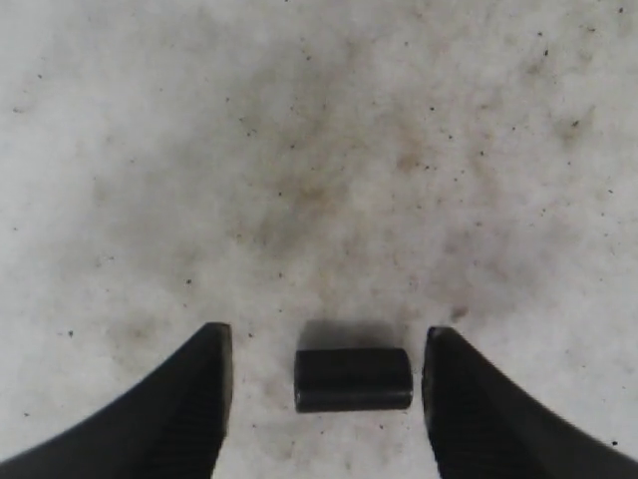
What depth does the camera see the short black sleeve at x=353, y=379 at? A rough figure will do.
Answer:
14 centimeters.
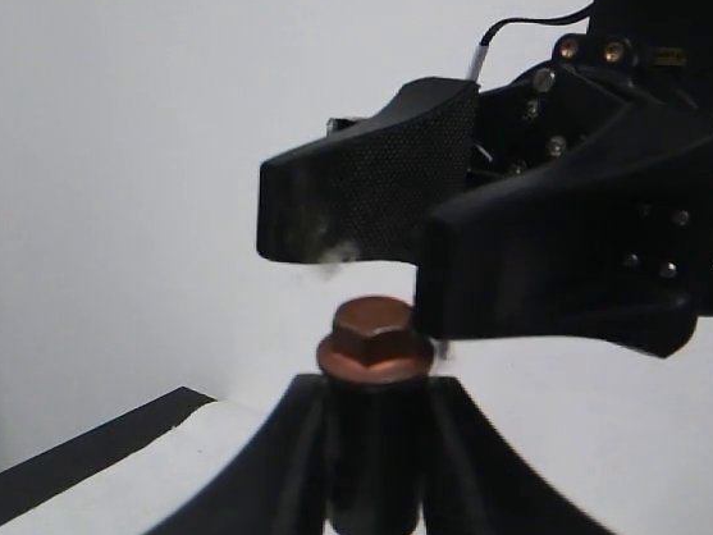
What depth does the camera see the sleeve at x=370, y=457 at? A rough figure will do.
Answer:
11 centimeters.
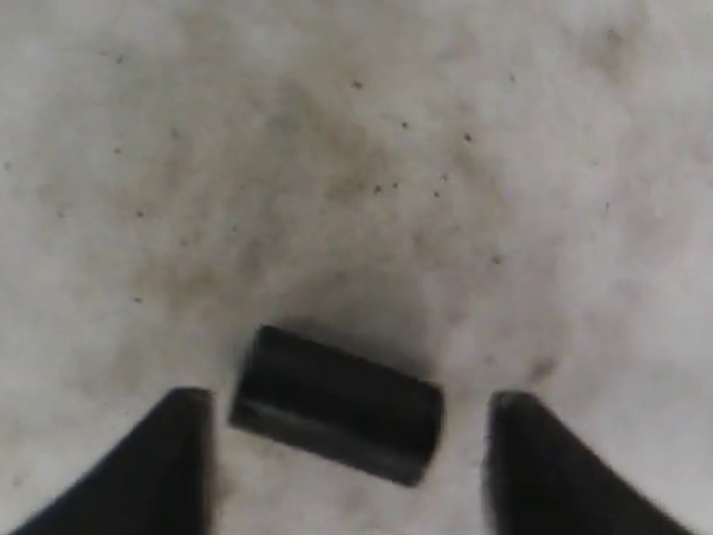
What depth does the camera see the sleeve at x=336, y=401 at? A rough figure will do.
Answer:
13 centimeters.
